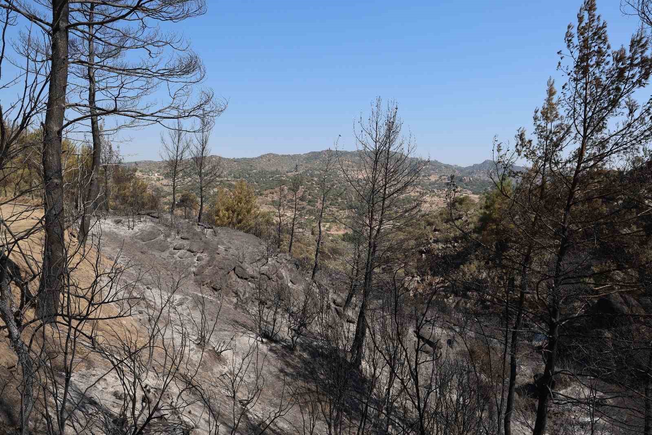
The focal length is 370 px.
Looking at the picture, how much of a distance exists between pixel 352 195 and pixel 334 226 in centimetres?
3467

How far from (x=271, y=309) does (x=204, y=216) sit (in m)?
17.7

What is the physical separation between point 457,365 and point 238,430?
11.1 ft

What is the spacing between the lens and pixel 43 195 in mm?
3895

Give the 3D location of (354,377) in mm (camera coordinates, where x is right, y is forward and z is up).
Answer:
(718, 9391, -4055)

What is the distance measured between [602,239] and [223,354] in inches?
306

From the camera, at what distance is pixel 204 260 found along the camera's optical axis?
43.8 feet

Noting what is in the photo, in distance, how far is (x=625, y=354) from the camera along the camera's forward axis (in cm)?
692

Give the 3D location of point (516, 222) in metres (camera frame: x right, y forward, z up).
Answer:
(4.24, 8.23, -0.10)

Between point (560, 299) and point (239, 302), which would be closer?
point (560, 299)

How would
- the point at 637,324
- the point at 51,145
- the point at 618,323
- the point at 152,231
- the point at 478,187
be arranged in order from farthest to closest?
the point at 478,187, the point at 152,231, the point at 618,323, the point at 637,324, the point at 51,145

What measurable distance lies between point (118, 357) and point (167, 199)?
42.1 meters

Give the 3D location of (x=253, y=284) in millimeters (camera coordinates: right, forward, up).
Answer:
(-2688, 13766, -2491)

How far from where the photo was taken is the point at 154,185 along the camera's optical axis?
176ft

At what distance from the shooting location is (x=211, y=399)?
6.16m

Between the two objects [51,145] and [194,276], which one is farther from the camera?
[194,276]

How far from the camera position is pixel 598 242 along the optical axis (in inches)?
259

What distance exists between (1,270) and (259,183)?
64620 mm

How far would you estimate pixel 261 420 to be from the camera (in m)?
6.22

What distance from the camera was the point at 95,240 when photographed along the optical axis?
11266mm

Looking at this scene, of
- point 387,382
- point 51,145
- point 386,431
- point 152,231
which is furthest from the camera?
point 152,231

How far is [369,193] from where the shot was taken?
10953mm

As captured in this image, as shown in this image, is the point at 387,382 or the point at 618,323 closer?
the point at 387,382
